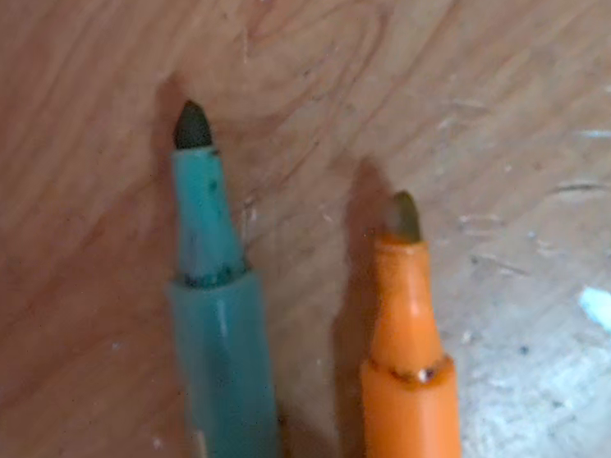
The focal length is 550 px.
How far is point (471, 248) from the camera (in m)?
0.09
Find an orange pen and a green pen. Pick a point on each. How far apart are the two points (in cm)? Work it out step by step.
Orange pen: pixel (410, 410), depth ≈ 8.4 cm
Green pen: pixel (223, 377), depth ≈ 8.9 cm
Offset across the image ≈ 2.9 cm
Depth offset = 8.9 - 8.4 = 0.5 cm
Distance = √(offset across the image² + depth offset²) = √(2.9² + 0.5²) = 2.9 cm
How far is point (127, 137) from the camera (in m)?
0.10
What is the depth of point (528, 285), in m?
0.09
